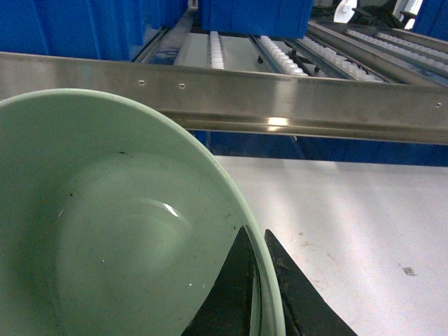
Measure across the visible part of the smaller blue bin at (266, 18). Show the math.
Real size ≈ 32.9 cm
Endpoints: (201, 18), (309, 18)
Size in pixels = 309 - 201 = 108 px
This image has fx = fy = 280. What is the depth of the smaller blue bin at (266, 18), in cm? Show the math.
Distance = focal length · real size / size in pixels = 280 · 32.9 / 108 = 85.3 cm
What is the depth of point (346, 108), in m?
0.465
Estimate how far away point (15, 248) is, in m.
0.107
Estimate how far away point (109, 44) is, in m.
0.385
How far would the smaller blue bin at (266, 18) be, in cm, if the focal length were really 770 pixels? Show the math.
Distance = focal length · real size / size in pixels = 770 · 32.9 / 108 = 234.6 cm
